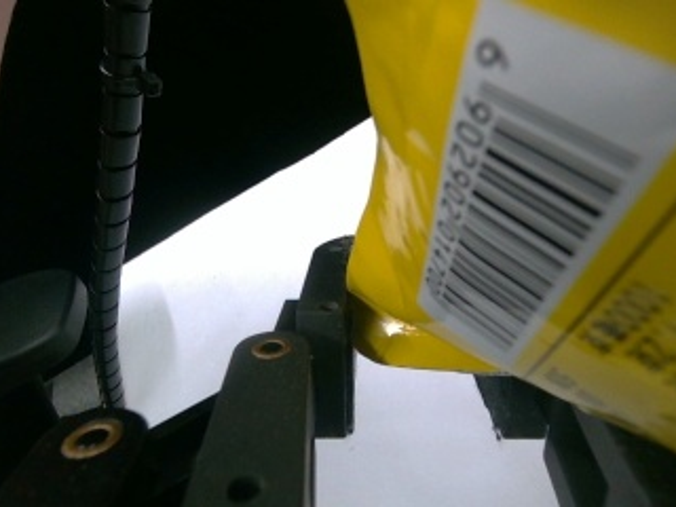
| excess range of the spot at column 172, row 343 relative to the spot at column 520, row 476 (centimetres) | 15 |
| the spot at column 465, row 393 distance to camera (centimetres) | 22 |
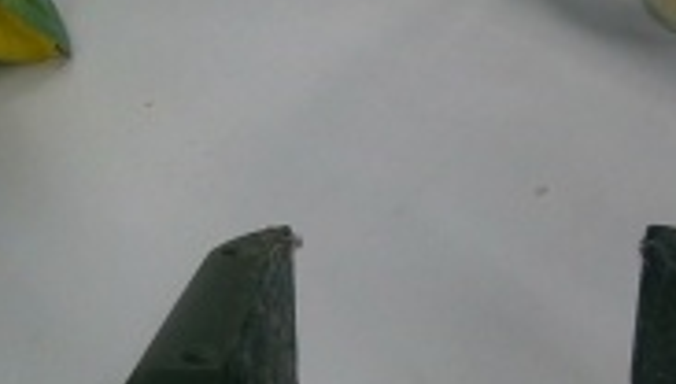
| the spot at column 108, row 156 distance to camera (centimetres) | 22 |
